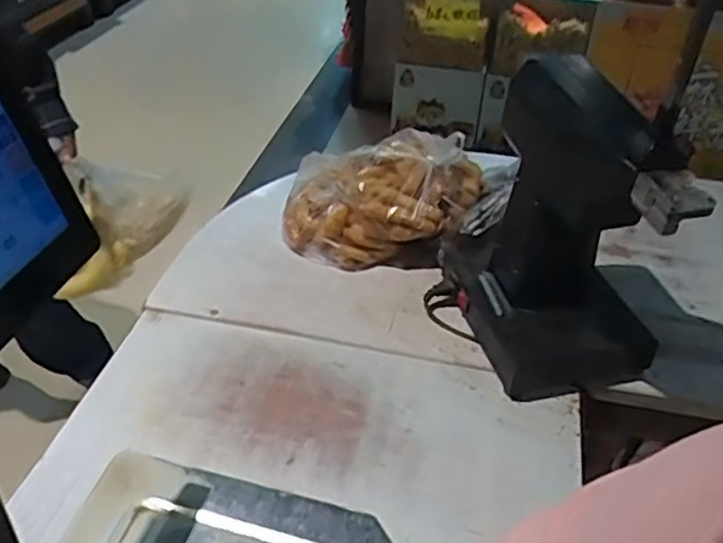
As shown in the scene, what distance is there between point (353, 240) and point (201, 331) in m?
0.265

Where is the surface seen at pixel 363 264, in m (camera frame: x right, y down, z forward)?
(0.003, -0.010, 1.109)

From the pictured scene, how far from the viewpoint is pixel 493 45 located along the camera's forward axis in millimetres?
2404

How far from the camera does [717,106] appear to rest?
2.082 m

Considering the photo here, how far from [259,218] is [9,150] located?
2.539 feet

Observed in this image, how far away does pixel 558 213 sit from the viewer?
33.33 inches

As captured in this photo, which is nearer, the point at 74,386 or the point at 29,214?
the point at 29,214

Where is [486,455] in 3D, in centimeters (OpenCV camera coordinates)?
(14.8, 21.9, 84.1)

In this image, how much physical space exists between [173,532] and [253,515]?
69mm

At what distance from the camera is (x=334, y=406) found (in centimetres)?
89.7

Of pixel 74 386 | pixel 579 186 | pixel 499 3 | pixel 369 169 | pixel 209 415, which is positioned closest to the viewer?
pixel 579 186

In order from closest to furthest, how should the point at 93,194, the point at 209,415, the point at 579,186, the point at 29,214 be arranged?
the point at 29,214
the point at 579,186
the point at 209,415
the point at 93,194

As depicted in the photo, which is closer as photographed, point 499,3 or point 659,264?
point 659,264

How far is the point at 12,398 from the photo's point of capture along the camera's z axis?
6.429 feet

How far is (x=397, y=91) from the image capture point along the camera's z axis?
8.957 ft

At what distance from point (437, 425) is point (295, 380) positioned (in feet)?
0.632

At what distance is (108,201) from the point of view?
140.5cm

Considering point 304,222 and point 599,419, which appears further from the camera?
point 304,222

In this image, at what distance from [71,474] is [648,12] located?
1562 mm

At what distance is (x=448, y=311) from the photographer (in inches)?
40.43

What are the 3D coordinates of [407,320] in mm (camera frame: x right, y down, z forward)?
(65, 70, 1013)

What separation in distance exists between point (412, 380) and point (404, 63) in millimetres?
1828

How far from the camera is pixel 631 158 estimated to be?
0.684 m
